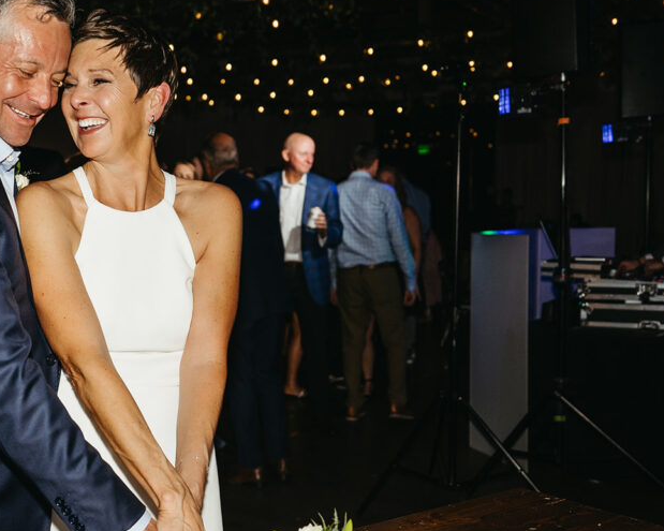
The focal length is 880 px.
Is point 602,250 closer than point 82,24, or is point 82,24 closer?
point 82,24

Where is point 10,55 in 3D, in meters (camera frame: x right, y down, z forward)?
(-0.56, -0.37, 1.52)

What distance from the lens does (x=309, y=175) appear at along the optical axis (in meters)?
5.81

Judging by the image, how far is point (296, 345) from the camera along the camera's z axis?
6.89 meters

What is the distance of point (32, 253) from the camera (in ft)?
5.08

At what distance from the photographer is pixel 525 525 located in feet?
5.37

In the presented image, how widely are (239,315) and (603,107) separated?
1015 centimetres

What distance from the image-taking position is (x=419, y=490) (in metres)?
4.49

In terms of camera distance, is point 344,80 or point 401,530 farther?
point 344,80

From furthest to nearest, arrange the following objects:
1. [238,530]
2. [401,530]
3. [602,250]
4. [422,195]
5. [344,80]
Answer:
[344,80] > [422,195] > [602,250] > [238,530] > [401,530]

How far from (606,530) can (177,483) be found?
2.60 feet

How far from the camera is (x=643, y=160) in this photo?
1297cm

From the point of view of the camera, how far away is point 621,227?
1347cm

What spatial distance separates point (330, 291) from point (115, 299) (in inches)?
188

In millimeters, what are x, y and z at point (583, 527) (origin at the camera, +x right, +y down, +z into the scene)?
(463, 484, 1628)

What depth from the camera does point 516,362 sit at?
5086 mm

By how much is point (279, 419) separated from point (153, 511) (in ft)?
10.4

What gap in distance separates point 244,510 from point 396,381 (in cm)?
215

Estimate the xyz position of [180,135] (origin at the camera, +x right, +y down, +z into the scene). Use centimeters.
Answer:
(-281, -241, 1627)

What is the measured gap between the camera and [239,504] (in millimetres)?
4308

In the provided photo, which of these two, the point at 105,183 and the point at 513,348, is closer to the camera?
the point at 105,183

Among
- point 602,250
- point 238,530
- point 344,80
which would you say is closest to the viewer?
point 238,530

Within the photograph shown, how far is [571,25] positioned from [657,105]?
2.79m
